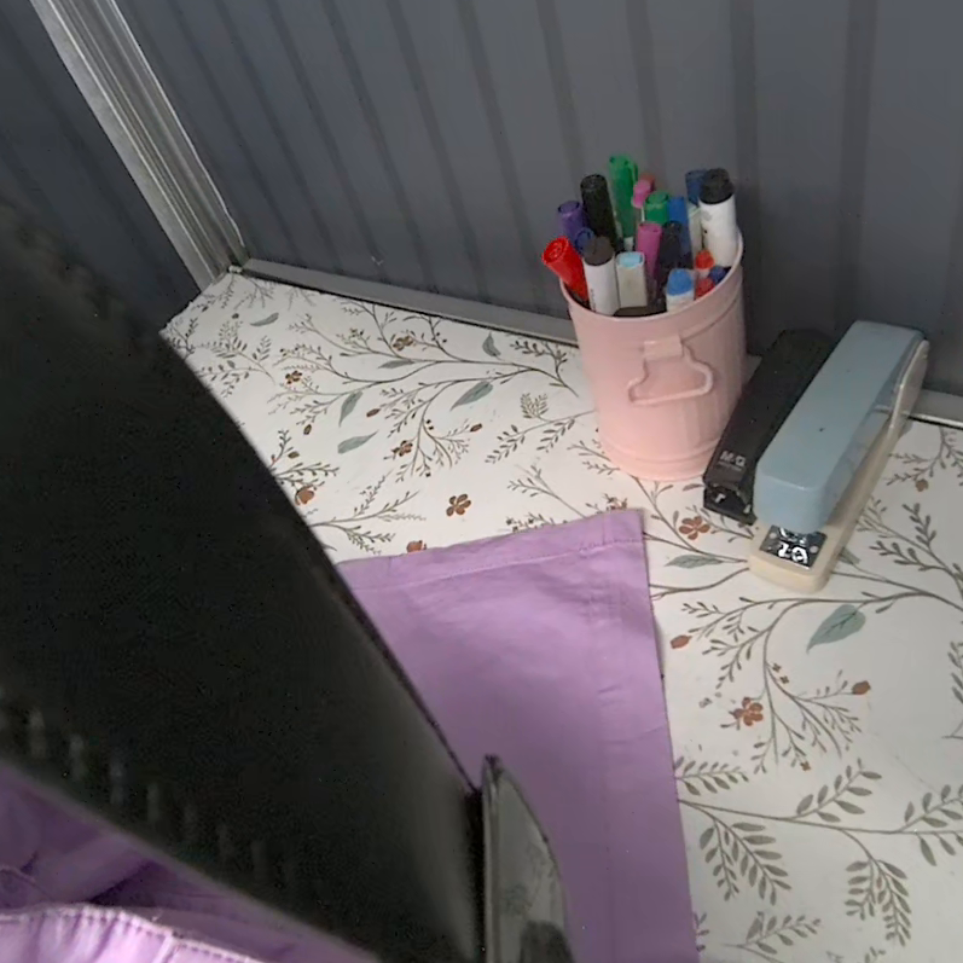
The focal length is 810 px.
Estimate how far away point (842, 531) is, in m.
0.403
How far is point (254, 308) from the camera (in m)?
0.721
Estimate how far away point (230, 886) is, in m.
0.063
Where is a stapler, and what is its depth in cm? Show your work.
Position in the image: (827, 454)
Edges: (765, 576), (891, 325)
Span in pixels = √((891 − 765)² + (576 − 325)²) = 281 px
True span ≈ 14.2 cm
Depth = focal length × true span / span in pixels = 810 × 14.2 / 281 = 40.9 cm
